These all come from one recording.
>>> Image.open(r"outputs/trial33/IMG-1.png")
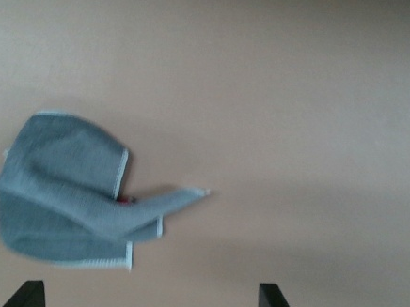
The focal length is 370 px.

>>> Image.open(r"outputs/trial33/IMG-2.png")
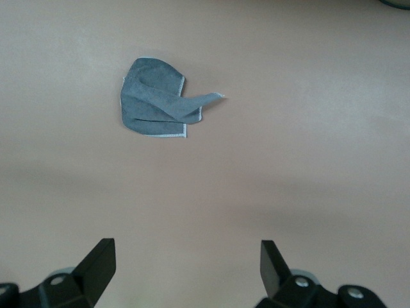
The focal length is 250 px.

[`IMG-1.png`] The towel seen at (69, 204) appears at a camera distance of 345mm.
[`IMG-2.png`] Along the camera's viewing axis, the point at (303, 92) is 552mm out.
